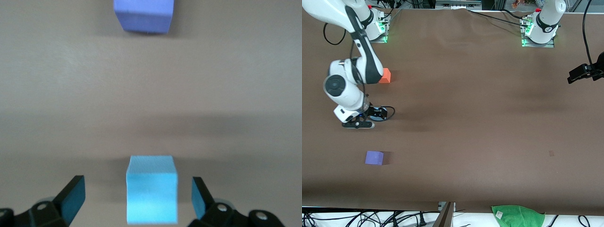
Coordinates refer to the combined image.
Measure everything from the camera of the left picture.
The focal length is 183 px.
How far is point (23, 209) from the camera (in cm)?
26.8
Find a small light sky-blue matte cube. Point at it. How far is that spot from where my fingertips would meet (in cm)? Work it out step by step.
Where the fingertips would meet: at (140, 180), depth: about 16.4 cm
Small light sky-blue matte cube: at (152, 195), depth: about 21.0 cm
Forward = object depth - fingertip depth = 21.0 - 16.4 = 4.6 cm
Right of the fingertips: about 1.1 cm
Down from the fingertips: about 3.3 cm
Straight-line distance = sqrt(forward^2 + right^2 + down^2) = sqrt(4.6^2 + 1.1^2 + 3.3^2) = 5.8 cm
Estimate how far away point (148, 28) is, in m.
0.219
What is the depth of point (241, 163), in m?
0.262
